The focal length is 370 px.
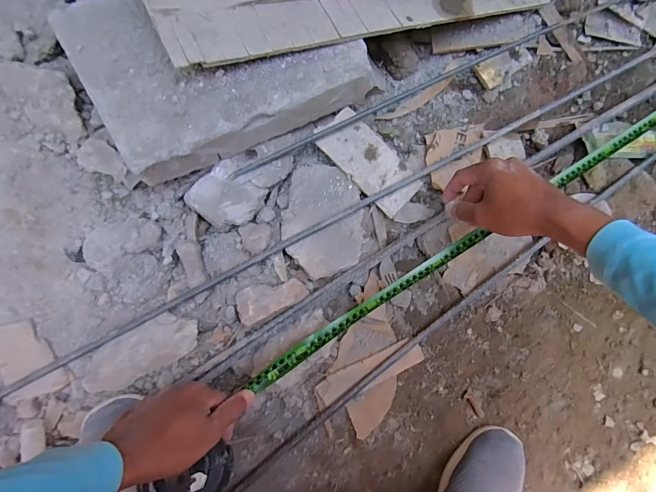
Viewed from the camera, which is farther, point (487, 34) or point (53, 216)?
point (487, 34)

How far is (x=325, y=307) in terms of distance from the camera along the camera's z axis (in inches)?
21.03

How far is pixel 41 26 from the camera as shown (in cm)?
47.0

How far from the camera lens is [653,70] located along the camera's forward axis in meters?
0.578

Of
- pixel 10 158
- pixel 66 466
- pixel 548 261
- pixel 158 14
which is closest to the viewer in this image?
pixel 66 466

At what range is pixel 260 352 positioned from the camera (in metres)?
0.508

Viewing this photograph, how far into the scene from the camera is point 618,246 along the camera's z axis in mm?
277

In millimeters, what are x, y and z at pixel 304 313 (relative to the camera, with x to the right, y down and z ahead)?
(-28, 90, 505)

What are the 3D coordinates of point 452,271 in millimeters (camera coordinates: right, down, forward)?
(183, 36, 525)

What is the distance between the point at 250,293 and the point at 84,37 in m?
0.335

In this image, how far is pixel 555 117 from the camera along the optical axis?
583 mm

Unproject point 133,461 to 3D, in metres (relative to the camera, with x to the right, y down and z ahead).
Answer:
(-0.155, 0.175, 0.325)

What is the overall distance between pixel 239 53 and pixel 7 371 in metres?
0.471

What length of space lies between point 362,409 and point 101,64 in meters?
0.519

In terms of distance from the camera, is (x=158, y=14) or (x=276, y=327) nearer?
(x=158, y=14)

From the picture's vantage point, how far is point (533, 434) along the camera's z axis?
1.677 ft

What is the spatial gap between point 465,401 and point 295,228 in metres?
0.342

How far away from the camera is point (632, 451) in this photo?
1.662ft

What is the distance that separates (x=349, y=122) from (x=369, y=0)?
150 millimetres

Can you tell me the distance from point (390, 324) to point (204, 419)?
26.2 centimetres

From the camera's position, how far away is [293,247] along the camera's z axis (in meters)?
0.516

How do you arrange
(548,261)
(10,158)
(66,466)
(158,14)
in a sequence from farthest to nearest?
(548,261) → (10,158) → (158,14) → (66,466)

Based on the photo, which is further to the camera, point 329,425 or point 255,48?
point 329,425
